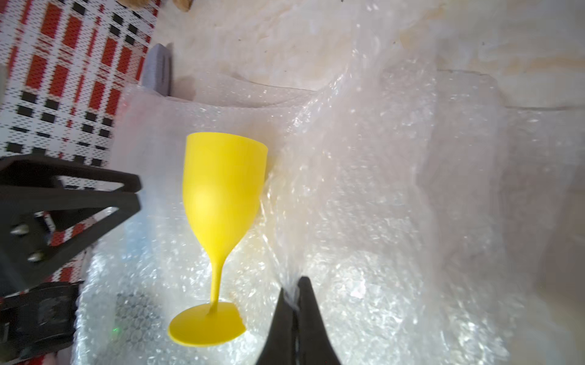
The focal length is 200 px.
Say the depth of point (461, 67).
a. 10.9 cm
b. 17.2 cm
b.
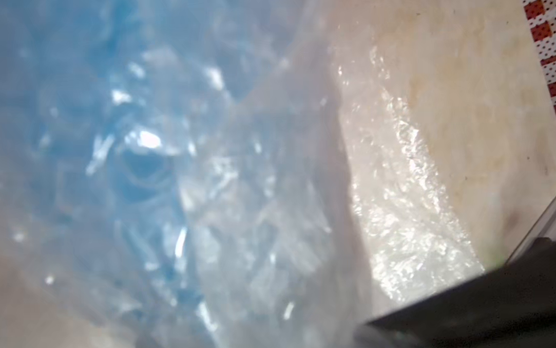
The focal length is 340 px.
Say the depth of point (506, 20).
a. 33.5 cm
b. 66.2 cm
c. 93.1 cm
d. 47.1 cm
d.
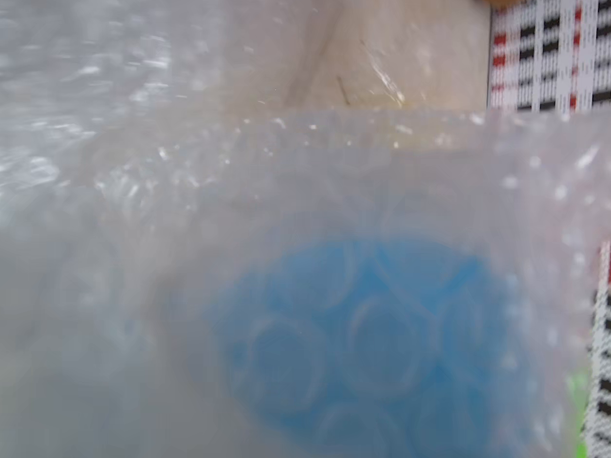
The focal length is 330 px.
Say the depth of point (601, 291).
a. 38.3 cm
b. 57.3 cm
a.
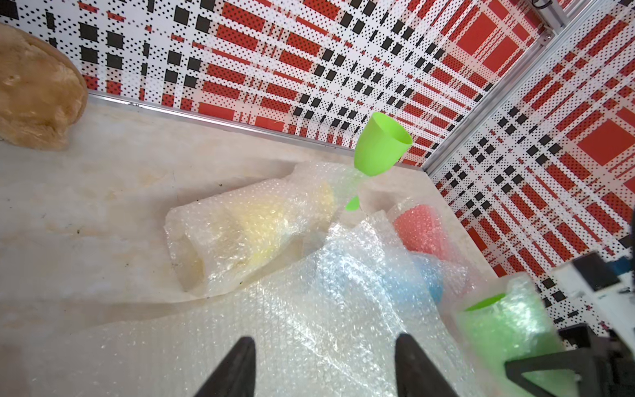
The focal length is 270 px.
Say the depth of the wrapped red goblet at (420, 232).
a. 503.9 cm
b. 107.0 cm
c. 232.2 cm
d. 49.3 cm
d.
